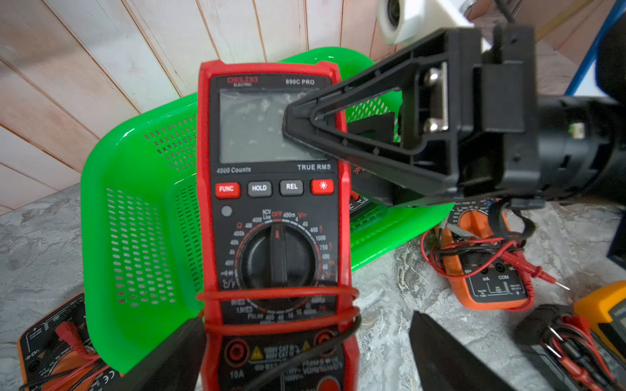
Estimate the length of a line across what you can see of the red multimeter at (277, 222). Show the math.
True size ≈ 7.1 cm
Opposite edges: (201, 226), (349, 220)
Apparent size = √((349 - 201)² + (226 - 220)²) = 148 px
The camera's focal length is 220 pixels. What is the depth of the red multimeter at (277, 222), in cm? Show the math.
Distance = focal length · true size / apparent size = 220 · 7.1 / 148 = 10.6 cm
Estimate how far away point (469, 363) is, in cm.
6.6
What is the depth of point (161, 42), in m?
0.280
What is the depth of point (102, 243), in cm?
21.9
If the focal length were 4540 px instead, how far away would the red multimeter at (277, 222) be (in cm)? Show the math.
Distance = focal length · true size / apparent size = 4540 · 7.1 / 148 = 217.8 cm
